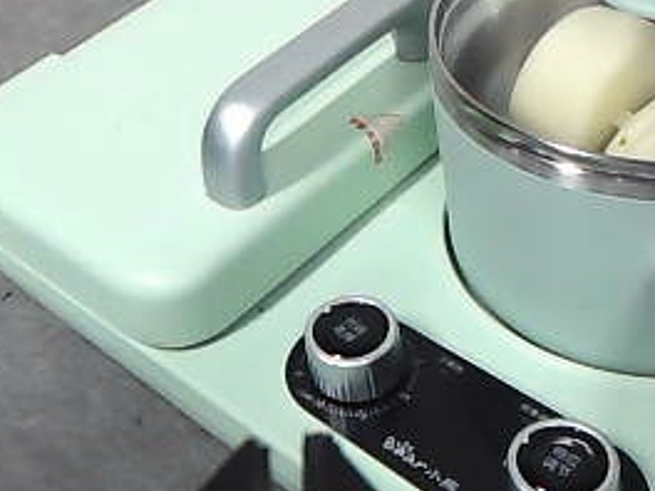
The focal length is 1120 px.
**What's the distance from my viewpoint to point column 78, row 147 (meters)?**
0.456 m, roughly.

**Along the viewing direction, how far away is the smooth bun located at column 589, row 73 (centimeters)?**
Around 39.0 cm.

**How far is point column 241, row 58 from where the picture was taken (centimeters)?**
Looks like 48.4 cm.

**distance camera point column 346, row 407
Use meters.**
The depth is 0.383 m.

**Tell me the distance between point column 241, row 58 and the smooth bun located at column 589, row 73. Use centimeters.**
It's about 16.0 cm.

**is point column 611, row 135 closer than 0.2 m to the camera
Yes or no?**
No

